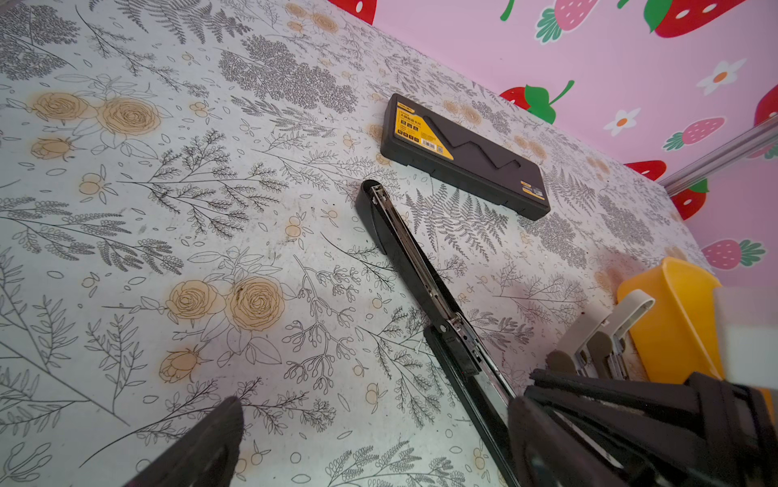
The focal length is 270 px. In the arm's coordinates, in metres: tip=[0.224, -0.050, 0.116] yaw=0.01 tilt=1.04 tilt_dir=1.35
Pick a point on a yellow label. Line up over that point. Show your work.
Yellow label: pixel (415, 132)
Spot straight below the gripper: (313, 420)
Error right in the picture ≈ 0.084 m
Error up in the picture ≈ 0.281 m
Picture right, in the arm's axes = (cos(yaw), sin(yaw)) = (cos(0.01), sin(0.01)) = (1.000, 0.010)
Picture up, in the arm's axes = (-sin(yaw), cos(yaw)) = (-0.010, 1.000)
Move = error right × picture right + error up × picture up = 0.084 × (1.000, 0.010) + 0.281 × (-0.010, 1.000) = (0.081, 0.282) m
New position = tip + move = (0.224, -0.050) + (0.081, 0.282) = (0.305, 0.232) m
Distance to move = √(0.081² + 0.282²) = 0.293 m
Lined up before moving (within 0.02 m)? 0.293 ≥ 0.02, so no
